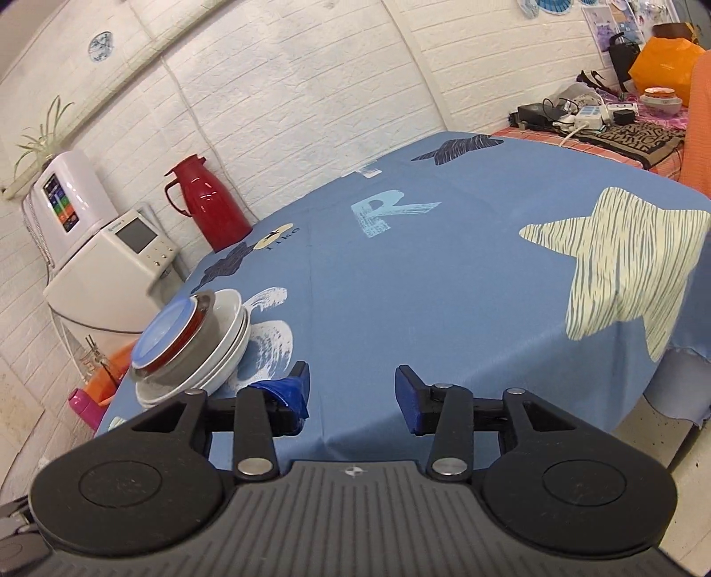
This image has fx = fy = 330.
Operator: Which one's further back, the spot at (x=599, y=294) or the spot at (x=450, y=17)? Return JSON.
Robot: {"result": "spot at (x=450, y=17)"}
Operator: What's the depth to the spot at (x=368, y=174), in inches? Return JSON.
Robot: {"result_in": 33.1}
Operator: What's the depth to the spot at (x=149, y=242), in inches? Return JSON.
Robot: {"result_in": 34.2}
